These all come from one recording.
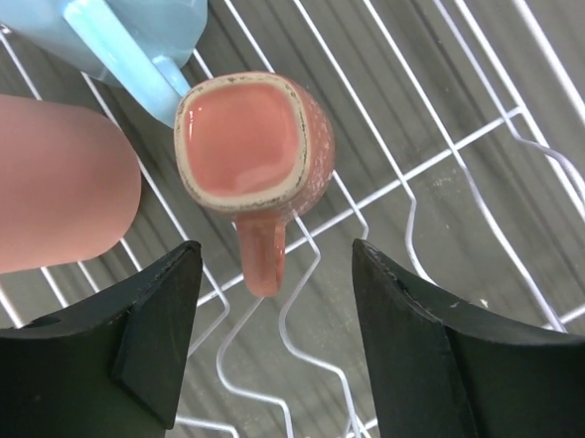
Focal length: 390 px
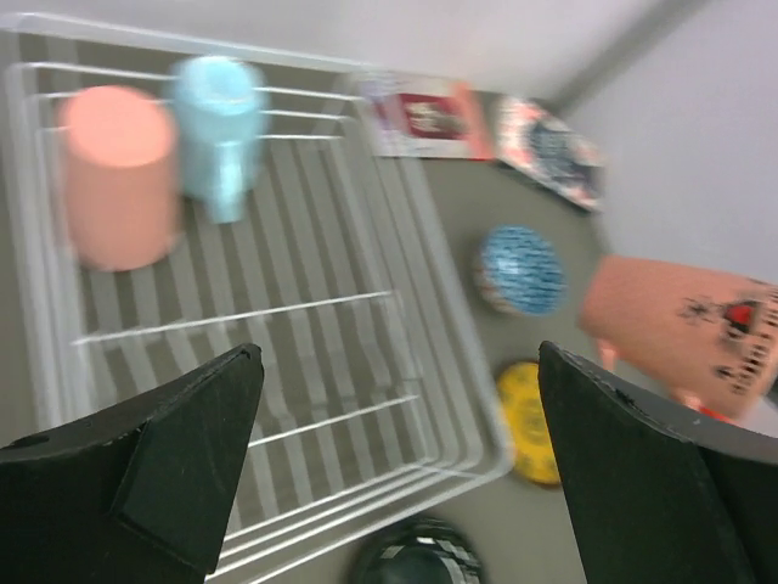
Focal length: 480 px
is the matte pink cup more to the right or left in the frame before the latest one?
left
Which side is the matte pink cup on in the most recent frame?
left
